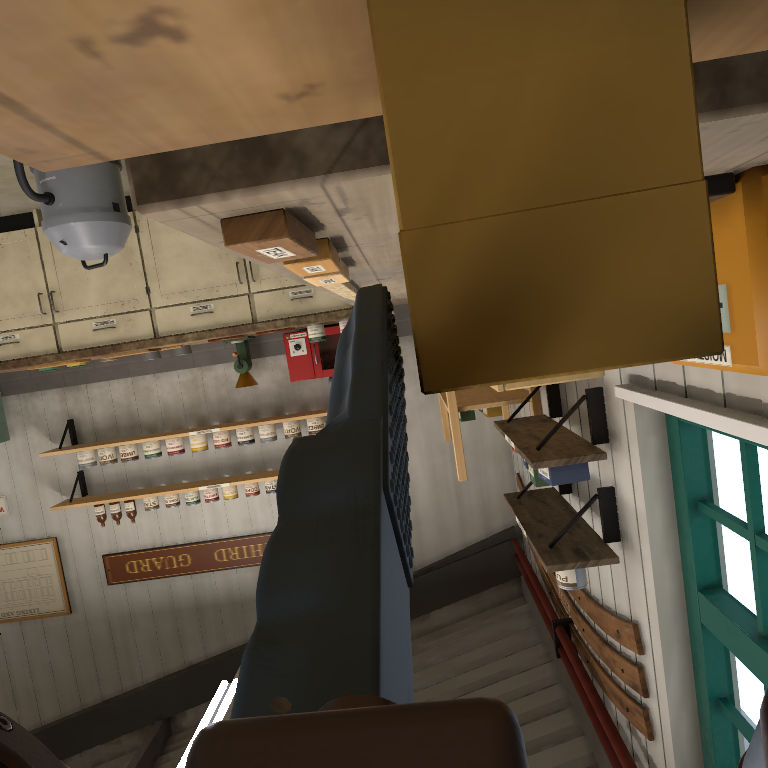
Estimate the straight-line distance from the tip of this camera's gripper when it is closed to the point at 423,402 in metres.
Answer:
3.831

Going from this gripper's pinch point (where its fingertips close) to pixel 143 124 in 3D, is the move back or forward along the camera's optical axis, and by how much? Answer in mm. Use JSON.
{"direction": "forward", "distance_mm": 52}

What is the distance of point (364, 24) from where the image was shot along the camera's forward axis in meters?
0.200

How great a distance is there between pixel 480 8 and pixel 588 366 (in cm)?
9.8

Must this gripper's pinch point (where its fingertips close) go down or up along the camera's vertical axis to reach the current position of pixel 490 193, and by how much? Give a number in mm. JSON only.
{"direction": "up", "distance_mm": 32}

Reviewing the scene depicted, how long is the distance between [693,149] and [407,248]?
3.04 inches

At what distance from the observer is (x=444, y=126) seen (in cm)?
16.1

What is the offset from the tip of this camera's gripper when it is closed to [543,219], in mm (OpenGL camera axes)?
(38, 25, 43)

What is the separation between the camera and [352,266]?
883mm

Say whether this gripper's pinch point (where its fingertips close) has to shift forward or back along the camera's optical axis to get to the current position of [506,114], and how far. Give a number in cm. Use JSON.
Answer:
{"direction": "back", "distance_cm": 4.4}

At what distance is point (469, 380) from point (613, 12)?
0.101 m

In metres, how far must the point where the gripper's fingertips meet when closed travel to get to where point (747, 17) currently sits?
0.192

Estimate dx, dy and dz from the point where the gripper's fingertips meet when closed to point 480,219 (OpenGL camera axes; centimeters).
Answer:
(2.1, 2.6, 4.1)

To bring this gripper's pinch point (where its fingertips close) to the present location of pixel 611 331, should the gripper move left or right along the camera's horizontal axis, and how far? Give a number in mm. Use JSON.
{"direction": "right", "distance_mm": 56}

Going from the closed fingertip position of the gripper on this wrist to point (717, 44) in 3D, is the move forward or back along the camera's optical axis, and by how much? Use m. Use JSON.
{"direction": "forward", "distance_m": 0.058}

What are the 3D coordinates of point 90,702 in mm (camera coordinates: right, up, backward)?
(-2101, -2280, -4309)

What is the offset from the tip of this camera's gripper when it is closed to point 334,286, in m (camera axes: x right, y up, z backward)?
(-0.088, 0.145, -0.806)

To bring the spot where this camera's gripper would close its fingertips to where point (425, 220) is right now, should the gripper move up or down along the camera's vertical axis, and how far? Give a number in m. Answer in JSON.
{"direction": "up", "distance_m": 0.026}

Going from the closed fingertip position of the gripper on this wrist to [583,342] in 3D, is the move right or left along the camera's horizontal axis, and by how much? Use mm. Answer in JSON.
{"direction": "right", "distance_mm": 49}

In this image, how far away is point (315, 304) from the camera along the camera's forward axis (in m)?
3.275
